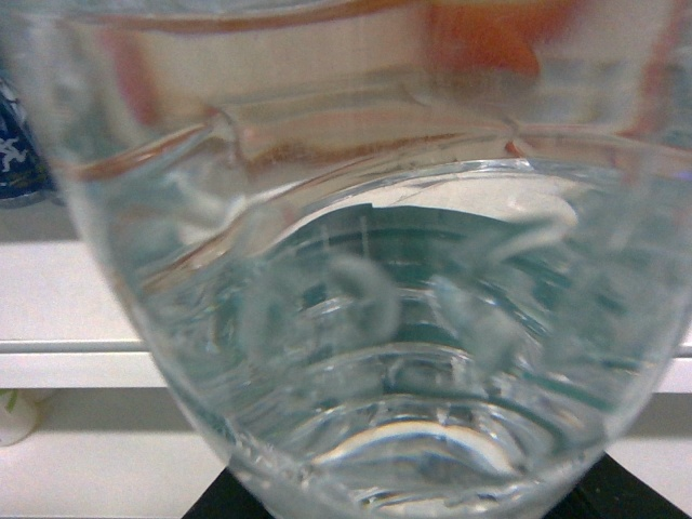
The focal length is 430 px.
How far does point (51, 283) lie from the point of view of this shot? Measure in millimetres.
364 millimetres.
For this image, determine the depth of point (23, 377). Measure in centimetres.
31.0 centimetres.
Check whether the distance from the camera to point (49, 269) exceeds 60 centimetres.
No.
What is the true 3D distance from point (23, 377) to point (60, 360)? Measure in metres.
0.036 metres.
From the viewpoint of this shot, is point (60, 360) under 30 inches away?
Yes.
